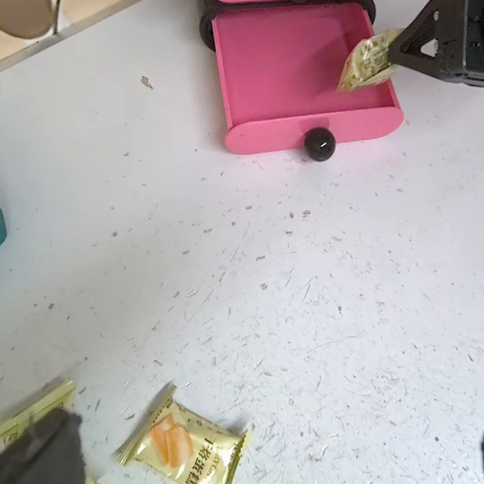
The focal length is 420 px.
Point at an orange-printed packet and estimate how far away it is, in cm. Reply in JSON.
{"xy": [181, 443], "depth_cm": 28.3}
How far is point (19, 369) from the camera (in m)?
0.313
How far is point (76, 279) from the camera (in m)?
0.348
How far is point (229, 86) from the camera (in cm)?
43.9
